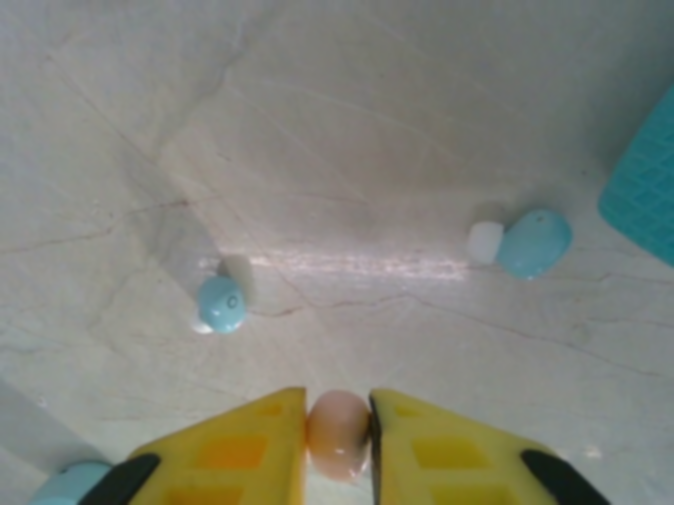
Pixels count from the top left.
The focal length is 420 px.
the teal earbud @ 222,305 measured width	0.6 inches
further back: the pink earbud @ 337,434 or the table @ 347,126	the table
